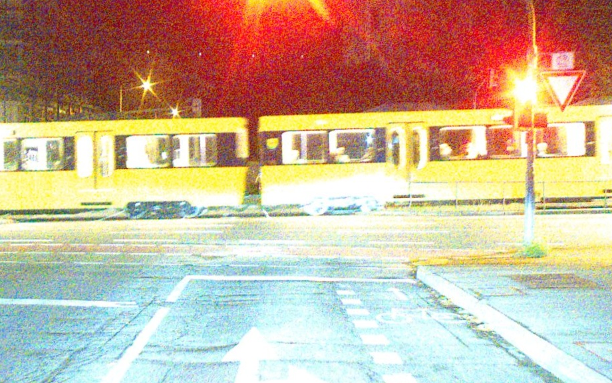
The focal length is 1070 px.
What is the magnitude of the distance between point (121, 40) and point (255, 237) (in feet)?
63.9

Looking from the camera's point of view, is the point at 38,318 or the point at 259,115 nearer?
the point at 38,318

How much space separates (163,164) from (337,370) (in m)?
30.5

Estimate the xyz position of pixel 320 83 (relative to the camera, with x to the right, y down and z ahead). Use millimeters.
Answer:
(943, -6947, 72542)

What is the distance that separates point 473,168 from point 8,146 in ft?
54.7

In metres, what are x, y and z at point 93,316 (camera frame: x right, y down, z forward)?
(-2.24, 1.26, 11.31)

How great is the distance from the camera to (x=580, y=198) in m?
37.6

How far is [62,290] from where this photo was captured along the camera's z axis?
13.7 m

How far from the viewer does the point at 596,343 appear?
895 centimetres

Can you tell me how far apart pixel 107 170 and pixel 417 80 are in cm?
3988

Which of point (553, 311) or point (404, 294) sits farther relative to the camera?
point (404, 294)

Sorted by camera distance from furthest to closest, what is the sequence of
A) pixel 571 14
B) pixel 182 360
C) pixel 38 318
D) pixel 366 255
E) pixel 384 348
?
pixel 571 14
pixel 366 255
pixel 38 318
pixel 384 348
pixel 182 360

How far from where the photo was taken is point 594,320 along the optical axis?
10.3 meters

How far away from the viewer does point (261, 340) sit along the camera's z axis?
383 inches

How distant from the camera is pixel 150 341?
966 cm

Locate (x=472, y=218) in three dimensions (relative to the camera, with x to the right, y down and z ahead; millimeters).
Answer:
(5129, 778, 33197)

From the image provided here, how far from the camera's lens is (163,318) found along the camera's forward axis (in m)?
11.1

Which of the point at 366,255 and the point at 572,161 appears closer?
the point at 366,255

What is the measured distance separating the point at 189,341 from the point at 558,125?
31735 mm

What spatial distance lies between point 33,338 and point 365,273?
26.0 ft

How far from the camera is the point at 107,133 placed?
38.5 metres

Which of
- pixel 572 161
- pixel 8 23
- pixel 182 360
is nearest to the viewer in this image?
pixel 182 360

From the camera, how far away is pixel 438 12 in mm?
65482
